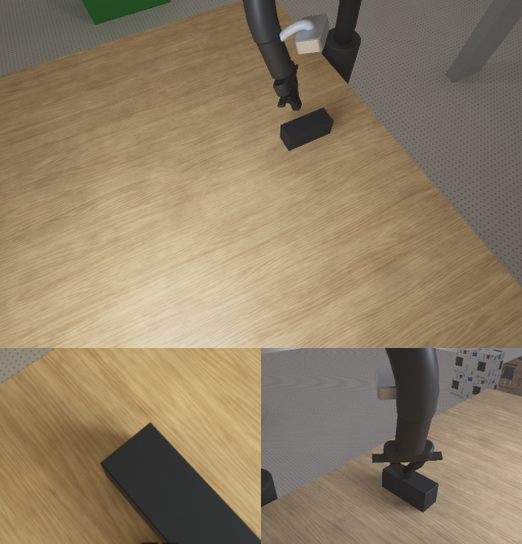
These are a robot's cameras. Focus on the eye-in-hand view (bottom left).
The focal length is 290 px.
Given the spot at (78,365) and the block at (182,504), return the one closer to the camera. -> The block at (182,504).
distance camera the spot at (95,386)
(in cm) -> 23.0 centimeters.
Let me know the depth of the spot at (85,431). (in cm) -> 22.0 centimeters.
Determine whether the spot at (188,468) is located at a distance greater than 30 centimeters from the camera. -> No.
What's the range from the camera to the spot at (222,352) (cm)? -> 23.9 centimeters.
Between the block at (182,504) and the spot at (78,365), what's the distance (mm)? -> 142 millimeters.
